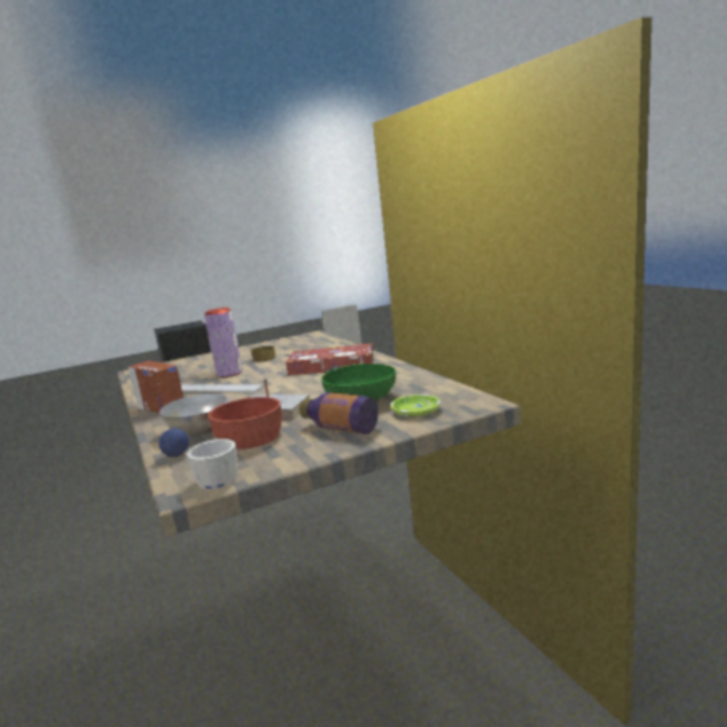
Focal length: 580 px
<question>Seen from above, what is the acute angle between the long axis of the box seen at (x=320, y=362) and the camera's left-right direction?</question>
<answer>roughly 4°</answer>
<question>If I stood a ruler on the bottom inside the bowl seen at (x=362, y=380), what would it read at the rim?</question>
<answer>roughly 3.7 centimeters</answer>
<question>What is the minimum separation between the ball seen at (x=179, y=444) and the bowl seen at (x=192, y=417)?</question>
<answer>roughly 3.0 centimeters</answer>
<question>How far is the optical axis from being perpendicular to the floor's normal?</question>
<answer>roughly 15°</answer>
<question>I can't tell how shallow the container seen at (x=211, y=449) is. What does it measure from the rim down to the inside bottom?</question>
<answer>roughly 3.9 centimeters</answer>
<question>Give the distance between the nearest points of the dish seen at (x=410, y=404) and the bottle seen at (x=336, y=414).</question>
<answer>roughly 3.5 centimeters</answer>
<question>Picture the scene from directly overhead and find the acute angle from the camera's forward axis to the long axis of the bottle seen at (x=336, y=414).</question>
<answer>roughly 55°</answer>
